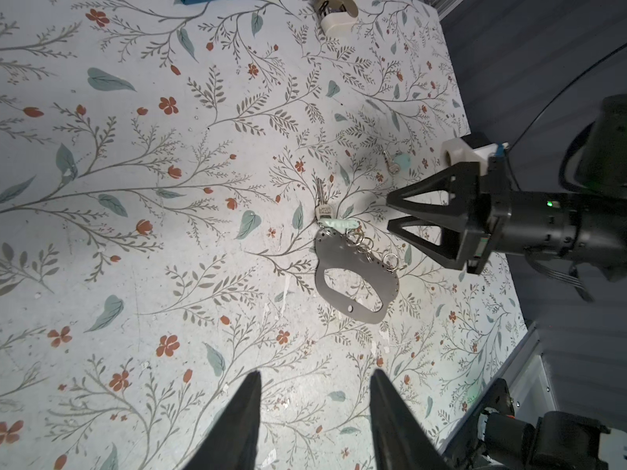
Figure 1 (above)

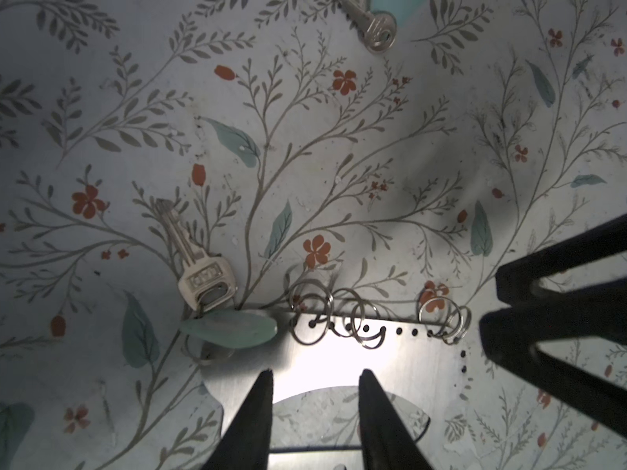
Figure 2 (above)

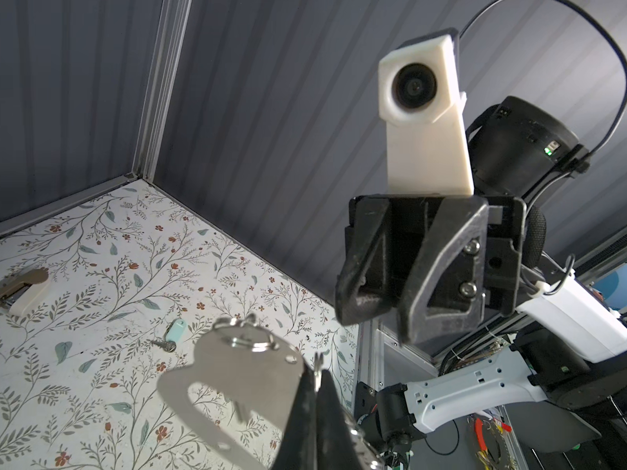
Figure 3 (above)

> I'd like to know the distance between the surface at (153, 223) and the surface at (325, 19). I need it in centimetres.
Just about 54.9 cm.
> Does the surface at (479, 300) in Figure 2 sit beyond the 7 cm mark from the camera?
Yep.
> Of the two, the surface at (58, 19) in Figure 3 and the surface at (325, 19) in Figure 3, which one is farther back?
The surface at (325, 19) in Figure 3 is the farther one.
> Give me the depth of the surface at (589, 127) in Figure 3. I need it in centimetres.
48.1 cm or so.
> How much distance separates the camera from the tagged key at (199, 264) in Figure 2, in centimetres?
The tagged key at (199, 264) in Figure 2 sits about 12.4 cm away.
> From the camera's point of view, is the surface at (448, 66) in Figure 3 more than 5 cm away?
Yep.
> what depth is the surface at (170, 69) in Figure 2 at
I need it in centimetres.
It's about 12.8 cm away.
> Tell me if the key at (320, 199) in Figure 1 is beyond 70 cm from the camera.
Nope.
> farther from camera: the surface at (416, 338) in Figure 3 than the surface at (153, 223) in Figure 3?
Nope.
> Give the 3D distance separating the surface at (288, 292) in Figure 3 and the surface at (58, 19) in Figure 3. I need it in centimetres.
About 62.1 cm, straight-line.
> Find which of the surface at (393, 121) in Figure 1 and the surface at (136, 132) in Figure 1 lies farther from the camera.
the surface at (393, 121) in Figure 1
